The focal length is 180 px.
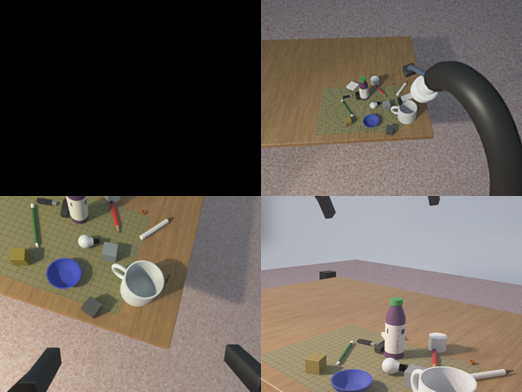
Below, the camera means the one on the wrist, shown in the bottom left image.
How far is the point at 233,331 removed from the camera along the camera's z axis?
3.819ft

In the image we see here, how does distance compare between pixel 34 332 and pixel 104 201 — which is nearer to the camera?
pixel 104 201

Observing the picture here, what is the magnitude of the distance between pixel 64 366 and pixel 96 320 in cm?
66.0

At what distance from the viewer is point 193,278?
4.011ft

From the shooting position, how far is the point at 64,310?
1.431ft

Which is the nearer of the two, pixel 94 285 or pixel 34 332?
pixel 94 285

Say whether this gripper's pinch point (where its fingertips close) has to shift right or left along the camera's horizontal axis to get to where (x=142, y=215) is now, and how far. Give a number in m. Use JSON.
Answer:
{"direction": "right", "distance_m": 0.028}

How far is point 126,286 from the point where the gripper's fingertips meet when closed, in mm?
281

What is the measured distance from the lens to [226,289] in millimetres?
1240

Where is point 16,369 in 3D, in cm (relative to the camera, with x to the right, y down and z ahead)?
(-57.1, 37.8, 92.1)

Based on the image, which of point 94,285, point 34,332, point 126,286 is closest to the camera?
point 126,286

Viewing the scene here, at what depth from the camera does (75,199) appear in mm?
420

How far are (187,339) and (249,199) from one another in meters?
1.283

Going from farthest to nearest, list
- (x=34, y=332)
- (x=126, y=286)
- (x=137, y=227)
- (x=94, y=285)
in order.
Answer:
(x=34, y=332), (x=137, y=227), (x=94, y=285), (x=126, y=286)

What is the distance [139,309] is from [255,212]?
1563mm

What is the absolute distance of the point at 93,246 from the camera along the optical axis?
492mm

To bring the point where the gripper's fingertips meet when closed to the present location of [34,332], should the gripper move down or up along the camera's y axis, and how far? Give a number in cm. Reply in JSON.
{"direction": "down", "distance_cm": 16.7}

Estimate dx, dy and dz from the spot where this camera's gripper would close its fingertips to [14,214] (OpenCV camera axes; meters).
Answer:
(-0.312, -0.246, 0.365)

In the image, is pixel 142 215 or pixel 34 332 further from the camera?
pixel 34 332

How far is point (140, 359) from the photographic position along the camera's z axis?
3.377 feet

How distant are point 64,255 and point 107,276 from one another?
0.120 meters

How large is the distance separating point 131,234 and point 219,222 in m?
1.156

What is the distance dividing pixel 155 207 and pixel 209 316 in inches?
33.02

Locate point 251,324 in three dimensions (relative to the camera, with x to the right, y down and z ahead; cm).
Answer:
(78.5, 19.7, 119.8)

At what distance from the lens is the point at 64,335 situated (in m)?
1.000

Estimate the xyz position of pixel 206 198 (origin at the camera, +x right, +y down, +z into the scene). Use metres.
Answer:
(0.595, -0.741, 1.436)

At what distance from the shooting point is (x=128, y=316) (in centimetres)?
45.6
